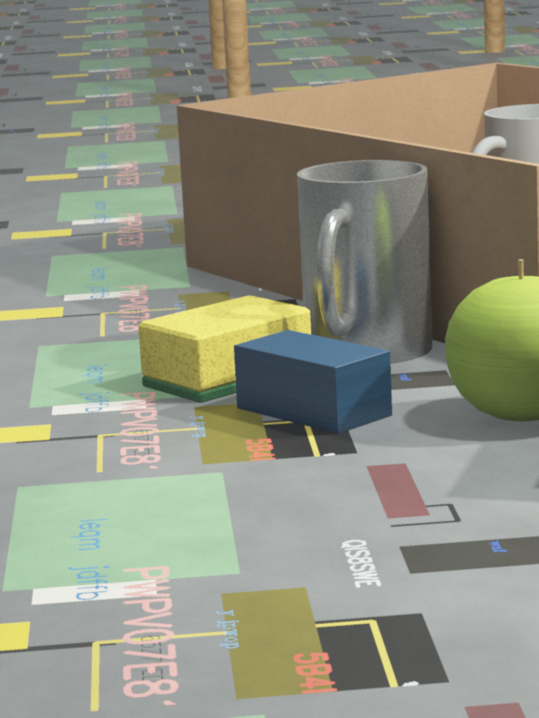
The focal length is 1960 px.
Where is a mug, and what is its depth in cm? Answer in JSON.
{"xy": [367, 254], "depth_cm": 114.2}
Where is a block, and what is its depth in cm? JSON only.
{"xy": [314, 381], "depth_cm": 103.6}
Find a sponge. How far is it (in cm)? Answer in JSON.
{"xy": [208, 343], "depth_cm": 109.6}
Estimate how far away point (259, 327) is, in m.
1.12
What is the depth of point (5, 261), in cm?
150.7
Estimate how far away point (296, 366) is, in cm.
104.3
